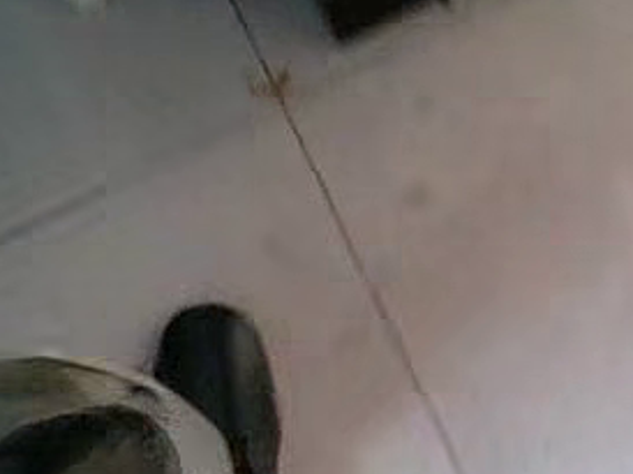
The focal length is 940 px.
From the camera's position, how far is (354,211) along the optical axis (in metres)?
0.624

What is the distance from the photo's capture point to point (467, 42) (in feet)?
2.044

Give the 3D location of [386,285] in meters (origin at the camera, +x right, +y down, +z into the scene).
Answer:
(0.046, 0.032, 0.610)

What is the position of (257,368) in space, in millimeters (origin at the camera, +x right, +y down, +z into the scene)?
(-38, 85, 603)

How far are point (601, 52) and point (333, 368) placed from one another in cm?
27.0

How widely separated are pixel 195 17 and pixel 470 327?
270mm

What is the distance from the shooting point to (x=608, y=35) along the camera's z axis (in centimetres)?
61.6

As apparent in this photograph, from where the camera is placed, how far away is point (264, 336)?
0.628 meters

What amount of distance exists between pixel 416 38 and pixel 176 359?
0.260 metres

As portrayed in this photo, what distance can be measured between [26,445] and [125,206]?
0.570 meters

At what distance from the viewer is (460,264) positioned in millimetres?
606

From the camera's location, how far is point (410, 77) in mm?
629

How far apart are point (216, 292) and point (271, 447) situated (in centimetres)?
10.9

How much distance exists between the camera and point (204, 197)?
64.0 centimetres

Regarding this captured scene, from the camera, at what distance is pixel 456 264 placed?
607mm

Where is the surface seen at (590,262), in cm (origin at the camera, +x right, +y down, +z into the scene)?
(17.7, 1.6, 59.8)

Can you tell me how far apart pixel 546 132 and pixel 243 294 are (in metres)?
0.222

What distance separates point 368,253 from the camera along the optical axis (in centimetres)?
61.3
